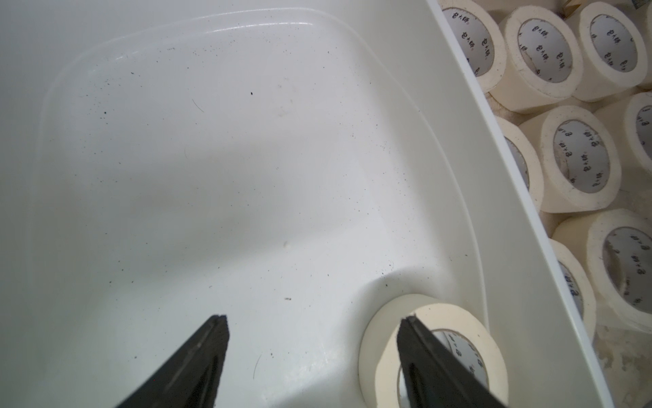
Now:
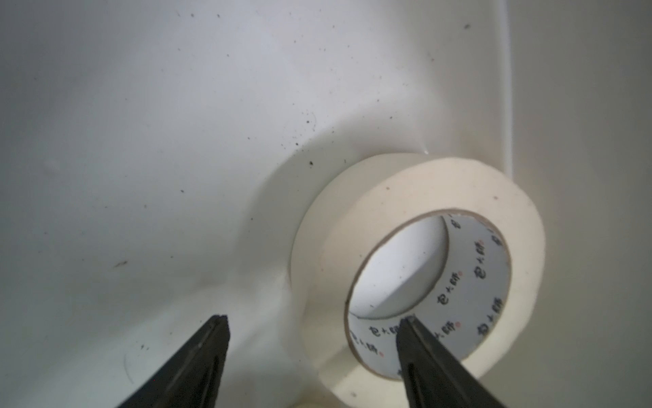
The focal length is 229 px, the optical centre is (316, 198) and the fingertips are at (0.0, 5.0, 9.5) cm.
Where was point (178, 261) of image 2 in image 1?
[311, 310]
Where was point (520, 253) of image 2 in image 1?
[493, 377]
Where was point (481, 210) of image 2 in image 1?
[472, 340]
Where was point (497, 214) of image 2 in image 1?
[480, 346]
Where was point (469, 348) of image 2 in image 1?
out of view
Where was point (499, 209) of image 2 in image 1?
[480, 343]
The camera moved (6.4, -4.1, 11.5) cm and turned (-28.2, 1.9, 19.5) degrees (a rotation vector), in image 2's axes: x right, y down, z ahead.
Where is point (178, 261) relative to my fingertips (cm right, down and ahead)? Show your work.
Same point in image 1: (311, 310)
Lens distortion: small
With the camera's turn undone = (311, 310) rotated by (28.2, -1.9, -19.5) degrees = (320, 188)
Disparity in x = 320 - 178 = 142 px
Pixels from centre = 320 - 316 = 4 px
Depth = (focal length * move right - pixels from centre * move ahead) / disparity = (229 * 6.4 - 4 * 11.5) / 142 = (1465.6 - 46) / 142 = 1419.6 / 142 = 10.0 cm
Right of the camera ≈ -6.1 cm
Down from the camera ≈ 2.6 cm
Offset = (right, down, depth) - fingertips = (-6.1, 2.6, 10.0) - (0.0, 5.0, 9.5) = (-6.1, -2.4, 0.5) cm
Between the fingers? no
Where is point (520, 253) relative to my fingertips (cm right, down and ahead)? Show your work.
Same point in image 1: (493, 377)
Lens distortion: small, but non-square pixels can throw off triangulation
Estimated depth ≈ 10.4 cm
Right of the camera = (x - centre x) * depth / focal length = (520 - 316) * 10.4 / 229 = 9.3 cm
Down from the camera = (y - centre y) * depth / focal length = (253 - 198) * 10.4 / 229 = 2.5 cm
Offset = (right, down, depth) - fingertips = (9.3, 2.5, 10.4) - (0.0, 5.0, 9.5) = (9.3, -2.5, 0.9) cm
Between the fingers? no
